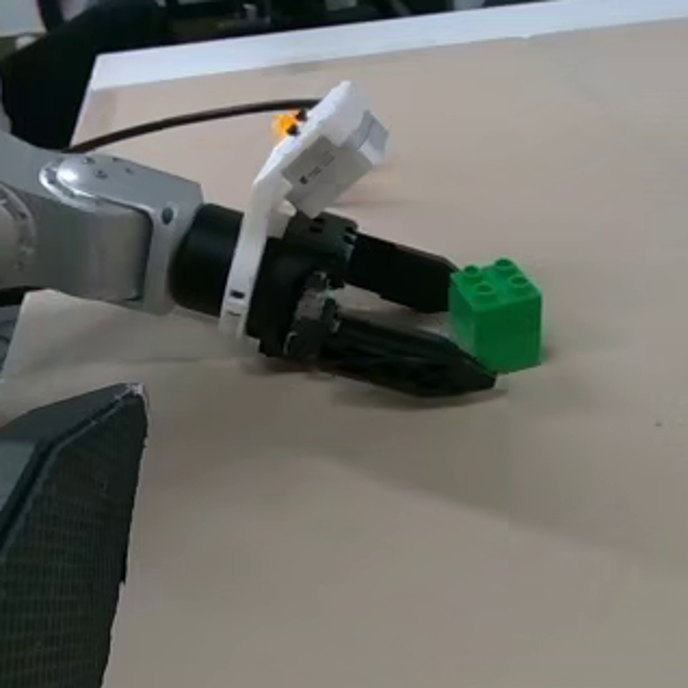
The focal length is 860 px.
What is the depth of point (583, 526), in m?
0.293
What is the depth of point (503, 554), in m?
0.285
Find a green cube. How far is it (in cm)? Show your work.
Position in the image: (496, 306)
Endpoints: (495, 262), (495, 371)
Size in pixels = 371 - 262 = 109 px
Real size ≈ 4.7 cm
Distance = focal length · real size / size in pixels = 860 · 4.7 / 109 = 37.1 cm
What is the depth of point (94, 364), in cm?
38.0
